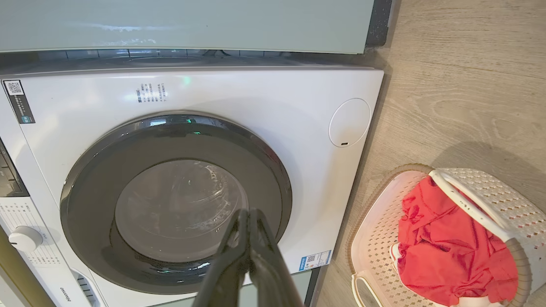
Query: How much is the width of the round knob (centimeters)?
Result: 5.3 centimetres
